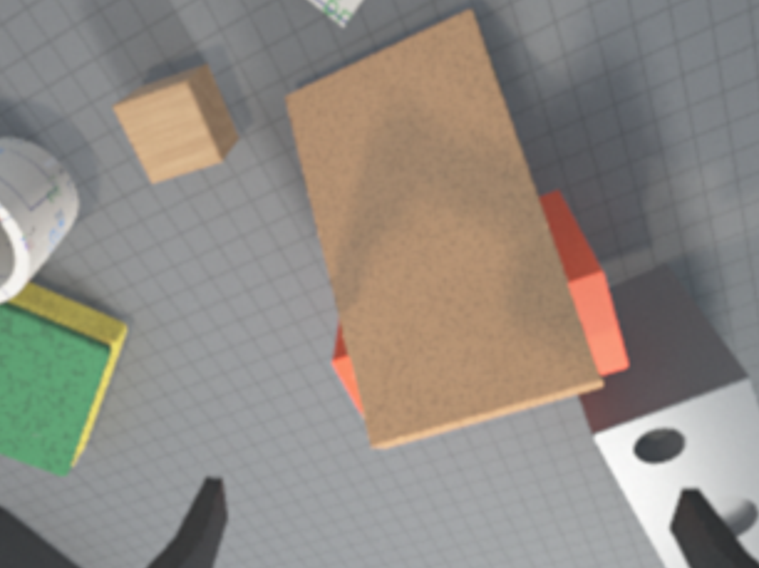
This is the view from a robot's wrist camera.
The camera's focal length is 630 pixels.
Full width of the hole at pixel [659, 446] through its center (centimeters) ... 1.8 centimetres
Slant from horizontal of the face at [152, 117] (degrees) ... 0°
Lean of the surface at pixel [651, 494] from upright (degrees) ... 90°
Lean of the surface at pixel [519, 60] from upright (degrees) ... 90°
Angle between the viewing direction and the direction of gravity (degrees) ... 29°
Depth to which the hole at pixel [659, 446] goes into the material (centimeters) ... 1.2 centimetres
